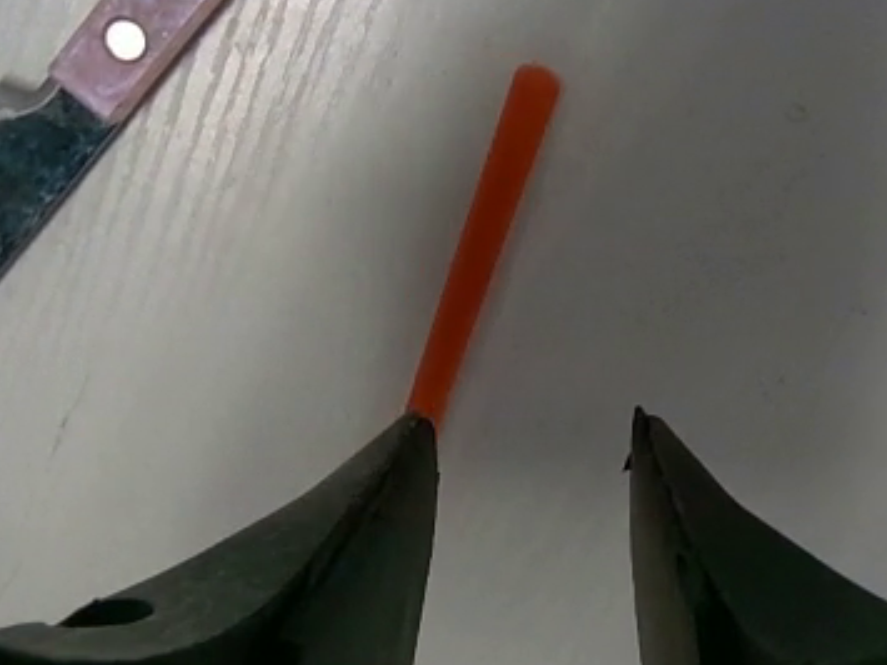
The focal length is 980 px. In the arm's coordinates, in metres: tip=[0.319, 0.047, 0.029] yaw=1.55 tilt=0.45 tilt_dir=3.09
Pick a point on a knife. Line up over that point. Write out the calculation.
Knife: pixel (16, 148)
Going straight down, the gripper lands at: (537, 378)
Gap right in the image ≈ -0.078 m
Gap up in the image ≈ 0.041 m
Image right, in the arm's axes = (cos(yaw), sin(yaw)) = (cos(1.55), sin(1.55)) = (0.021, 1.000)
Image up, in the arm's axes = (-sin(yaw), cos(yaw)) = (-1.000, 0.021)
Move = gap right × image right + gap up × image up = -0.078 × (0.021, 1.000) + 0.041 × (-1.000, 0.021) = (-0.043, -0.077) m
New position = tip + move = (0.319, 0.047) + (-0.043, -0.077) = (0.276, -0.030) m
Distance to move = √((-0.043)² + (-0.077)²) = 0.088 m
Lined up before the move (within 0.02 m)? 0.088 ≥ 0.02, so no
